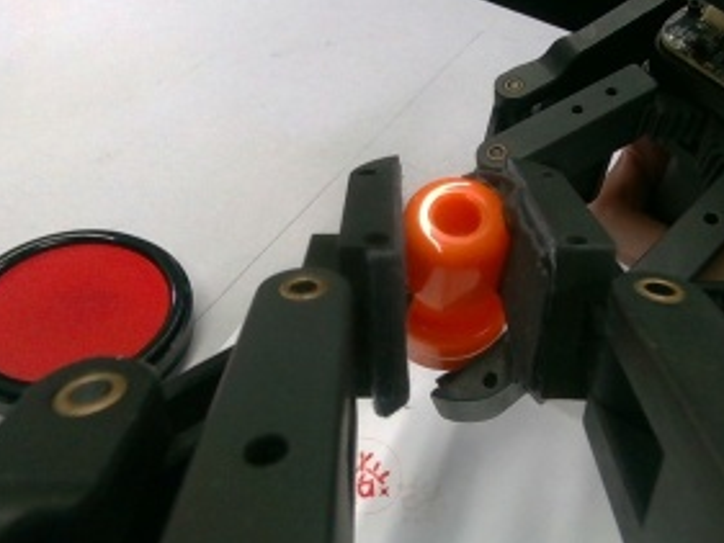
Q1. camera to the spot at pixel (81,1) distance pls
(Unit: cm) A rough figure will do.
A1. roughly 34 cm

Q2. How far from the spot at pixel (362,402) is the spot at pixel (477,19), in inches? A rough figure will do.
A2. roughly 13 in

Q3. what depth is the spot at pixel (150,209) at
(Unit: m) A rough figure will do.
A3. roughly 0.23 m

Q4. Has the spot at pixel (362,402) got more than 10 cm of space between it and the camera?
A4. yes

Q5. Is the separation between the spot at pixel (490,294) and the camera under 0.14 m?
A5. yes

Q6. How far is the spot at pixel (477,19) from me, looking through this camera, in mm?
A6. roughly 418 mm

